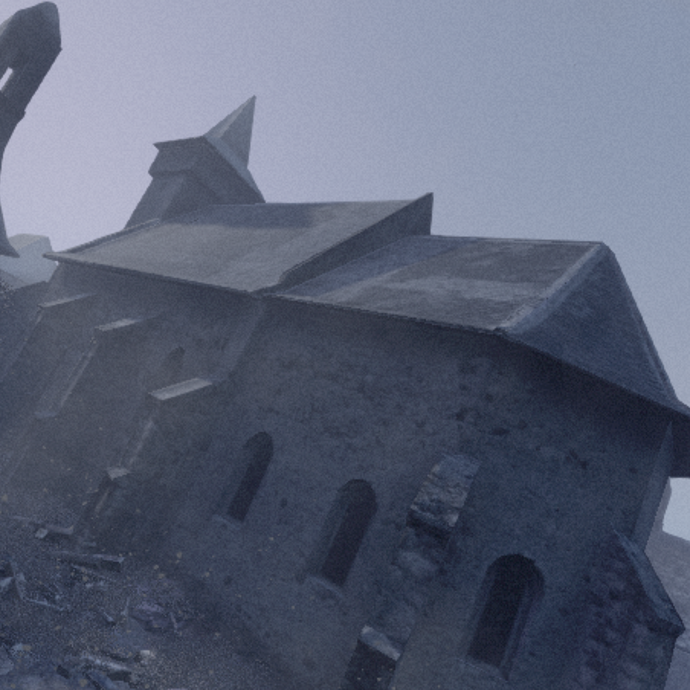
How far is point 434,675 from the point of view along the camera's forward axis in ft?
24.1

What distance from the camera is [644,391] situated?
27.5 ft

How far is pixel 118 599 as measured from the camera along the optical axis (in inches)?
345

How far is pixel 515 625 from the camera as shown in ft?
25.3

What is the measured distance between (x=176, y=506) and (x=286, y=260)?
7.20 metres

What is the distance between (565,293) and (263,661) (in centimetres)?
920

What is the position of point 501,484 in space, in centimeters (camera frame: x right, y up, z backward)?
(267, -239, -811)

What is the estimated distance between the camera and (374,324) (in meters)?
10.4

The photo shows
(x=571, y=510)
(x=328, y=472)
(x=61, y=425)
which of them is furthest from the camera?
(x=61, y=425)

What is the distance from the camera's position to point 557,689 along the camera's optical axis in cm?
741

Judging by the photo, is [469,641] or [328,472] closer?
[469,641]

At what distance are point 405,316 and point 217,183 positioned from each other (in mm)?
18600

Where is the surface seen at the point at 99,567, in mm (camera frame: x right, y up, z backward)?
(-5004, -4560, -9655)

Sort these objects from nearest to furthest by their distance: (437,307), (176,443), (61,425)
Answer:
(437,307) → (176,443) → (61,425)

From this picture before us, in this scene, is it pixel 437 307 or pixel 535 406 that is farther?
pixel 437 307

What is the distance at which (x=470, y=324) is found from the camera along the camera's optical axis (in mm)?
8707

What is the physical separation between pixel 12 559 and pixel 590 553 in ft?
32.2

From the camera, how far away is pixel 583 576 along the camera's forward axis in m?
7.84

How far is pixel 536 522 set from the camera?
7.99 metres

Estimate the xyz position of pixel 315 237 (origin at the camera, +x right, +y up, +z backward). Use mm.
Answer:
(-915, 3297, -15635)

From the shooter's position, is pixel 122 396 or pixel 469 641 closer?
pixel 469 641

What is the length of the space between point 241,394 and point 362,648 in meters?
6.68

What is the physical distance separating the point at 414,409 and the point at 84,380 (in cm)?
957
